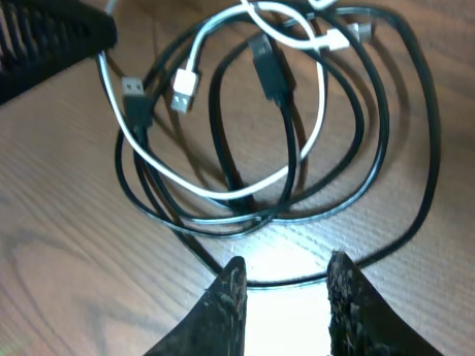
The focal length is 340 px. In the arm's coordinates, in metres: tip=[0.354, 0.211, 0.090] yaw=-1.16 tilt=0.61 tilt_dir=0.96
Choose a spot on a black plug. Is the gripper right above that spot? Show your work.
Black plug: pixel (272, 67)
Spot straight below the gripper: (343, 246)
Error right in the picture ~ -0.039 m
Error up in the picture ~ 0.102 m
Picture right, in the arm's axes = (cos(yaw), sin(yaw)) = (cos(-1.16), sin(-1.16)) = (0.399, -0.917)
Picture up, in the arm's axes = (-sin(yaw), cos(yaw)) = (0.917, 0.399)
Move = error right * picture right + error up * picture up = -0.039 * (0.399, -0.917) + 0.102 * (0.917, 0.399) = (0.078, 0.076) m
New position = tip + move = (0.354, 0.211) + (0.078, 0.076) = (0.432, 0.287) m
Length of the move = sqrt(0.078**2 + 0.076**2) = 0.109 m
Lined up (within 0.02 m)? 0.109 >= 0.02, so no
